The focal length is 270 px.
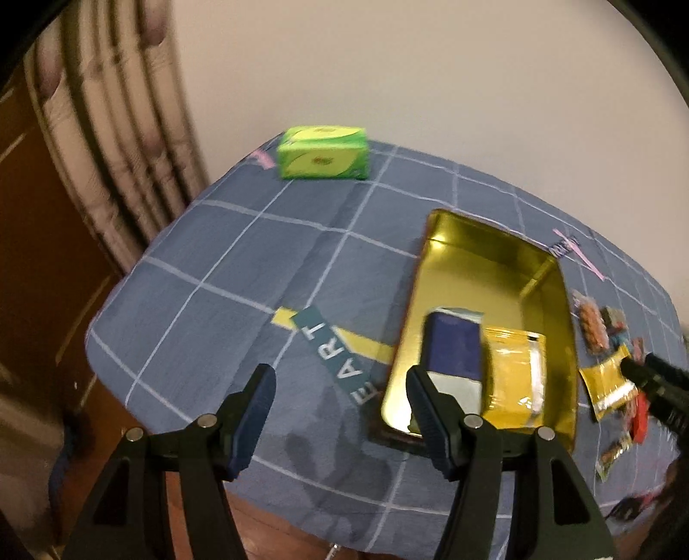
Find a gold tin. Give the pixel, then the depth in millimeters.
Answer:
[555,275], 236 millimeters

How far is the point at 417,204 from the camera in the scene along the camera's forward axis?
0.352m

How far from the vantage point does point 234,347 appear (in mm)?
224

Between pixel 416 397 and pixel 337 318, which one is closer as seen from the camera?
pixel 416 397

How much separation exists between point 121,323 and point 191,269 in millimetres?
111

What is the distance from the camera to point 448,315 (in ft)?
0.749

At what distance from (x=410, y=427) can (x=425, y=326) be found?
0.093 meters

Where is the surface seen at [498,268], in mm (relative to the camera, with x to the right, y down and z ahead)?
(198, -36, 288)

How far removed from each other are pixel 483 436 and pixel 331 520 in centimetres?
15.8

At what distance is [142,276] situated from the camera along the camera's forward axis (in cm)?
26.9

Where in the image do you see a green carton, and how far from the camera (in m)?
(323, 153), 0.344 m

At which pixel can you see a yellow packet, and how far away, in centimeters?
[514,374], 19.2 centimeters

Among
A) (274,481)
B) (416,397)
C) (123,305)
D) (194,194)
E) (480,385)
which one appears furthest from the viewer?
(194,194)

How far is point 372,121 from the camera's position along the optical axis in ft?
1.484

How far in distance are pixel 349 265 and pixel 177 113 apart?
2.365 ft

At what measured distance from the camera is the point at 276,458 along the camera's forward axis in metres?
0.172

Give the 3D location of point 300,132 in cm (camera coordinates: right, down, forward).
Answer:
(-6.0, -25.8, 35.5)

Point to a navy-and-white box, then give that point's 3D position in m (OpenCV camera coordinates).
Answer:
(452,349), at (0.097, 0.045, 0.210)

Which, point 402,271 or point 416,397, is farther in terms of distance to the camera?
point 402,271

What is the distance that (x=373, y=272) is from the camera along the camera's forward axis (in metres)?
0.277

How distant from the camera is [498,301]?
260mm
